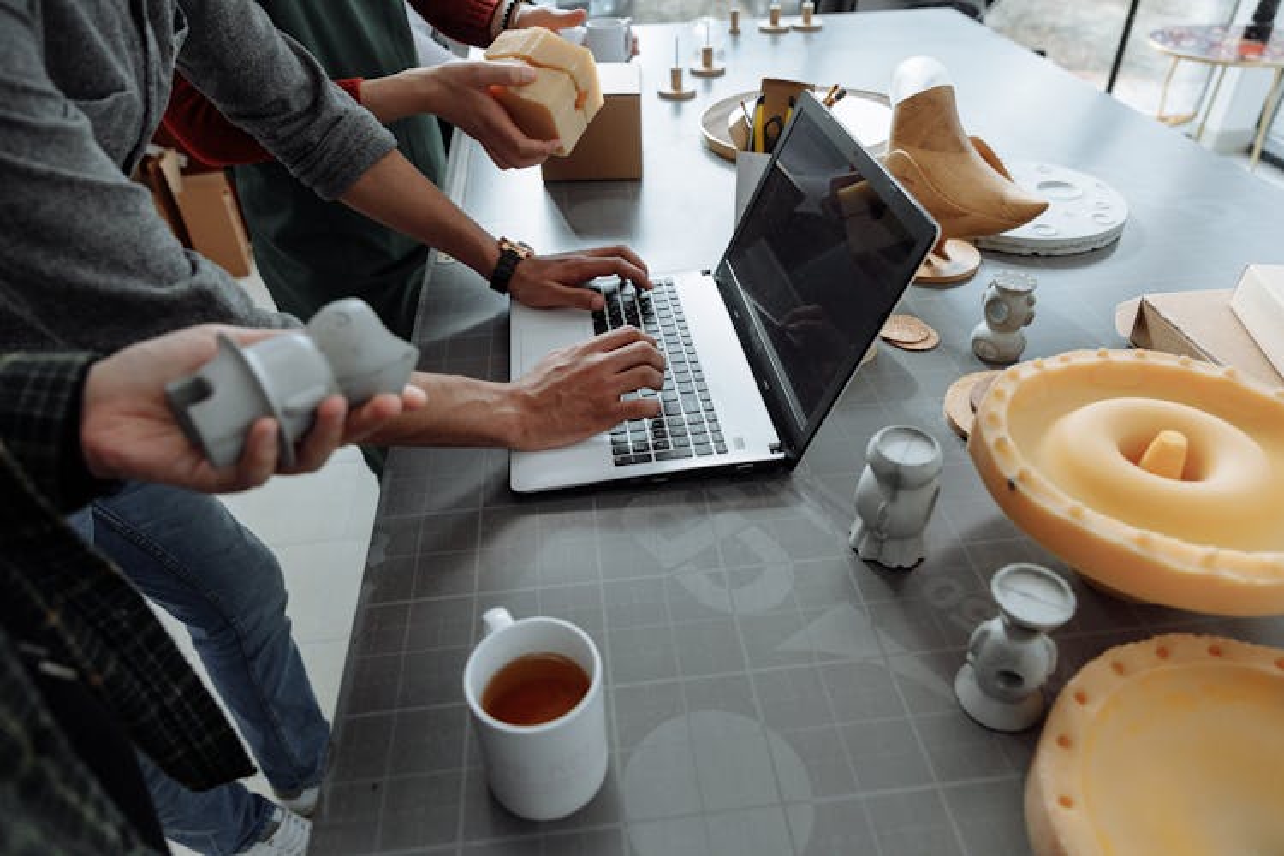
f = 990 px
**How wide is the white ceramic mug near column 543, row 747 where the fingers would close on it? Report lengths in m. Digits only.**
0.079

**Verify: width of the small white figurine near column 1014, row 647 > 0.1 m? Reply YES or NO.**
NO

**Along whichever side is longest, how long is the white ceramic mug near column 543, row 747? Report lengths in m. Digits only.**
0.132

